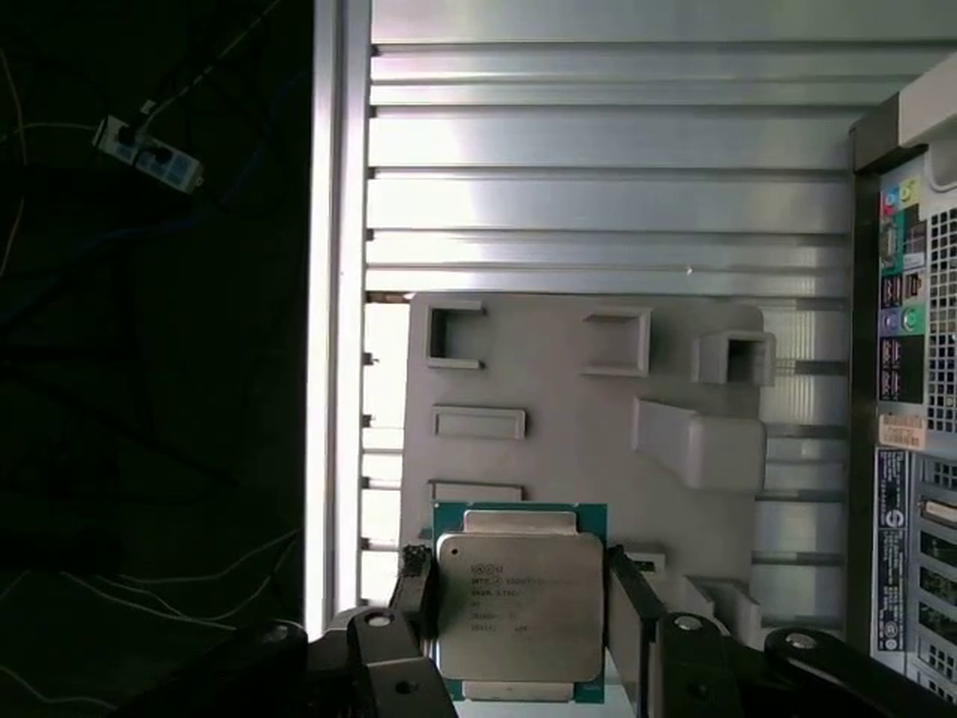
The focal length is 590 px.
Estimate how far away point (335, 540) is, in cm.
38.4
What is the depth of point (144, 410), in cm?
124.0
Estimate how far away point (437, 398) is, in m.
0.370
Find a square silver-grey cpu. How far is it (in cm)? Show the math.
Location: (524, 590)
Opposite edges: (520, 512), (520, 681)
Span in pixels = 681 - 512 = 169 px
Actual span ≈ 4.2 cm
Depth = focal length · actual span / span in pixels = 590 · 4.2 / 169 = 14.7 cm
